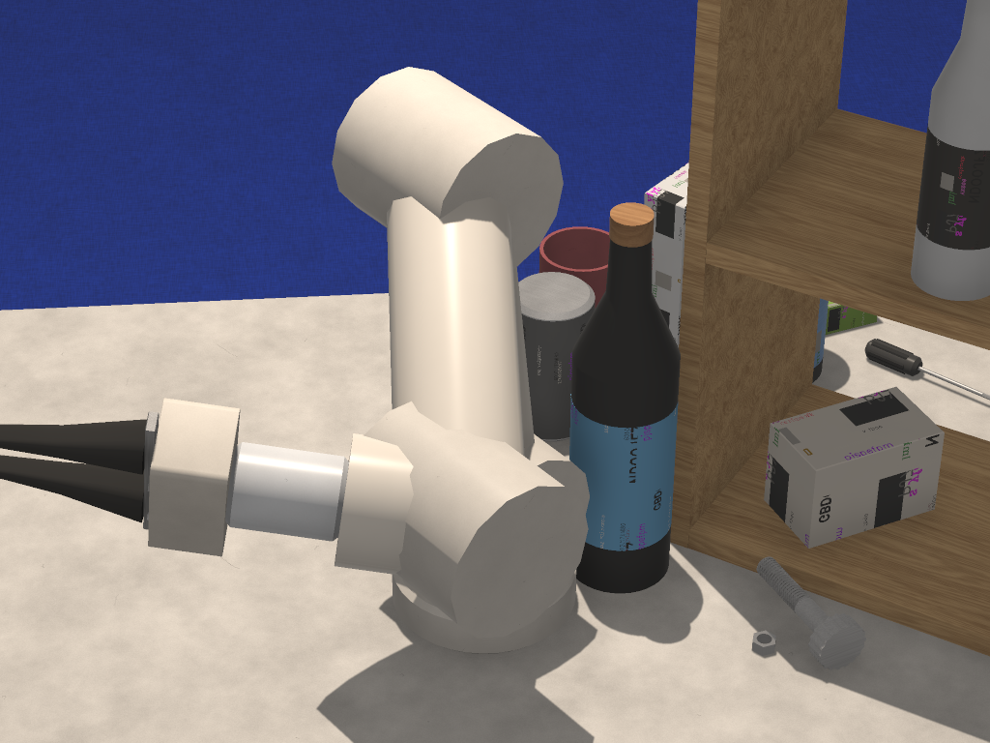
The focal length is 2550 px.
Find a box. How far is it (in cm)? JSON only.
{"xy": [853, 466], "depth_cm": 185.5}
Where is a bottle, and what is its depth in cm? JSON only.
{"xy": [626, 417], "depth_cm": 177.4}
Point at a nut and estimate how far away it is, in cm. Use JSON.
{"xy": [765, 646], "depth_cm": 180.5}
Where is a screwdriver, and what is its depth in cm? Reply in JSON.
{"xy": [906, 362], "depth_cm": 208.4}
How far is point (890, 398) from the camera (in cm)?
191.3
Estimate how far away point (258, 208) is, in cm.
372.0
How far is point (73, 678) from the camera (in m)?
1.79
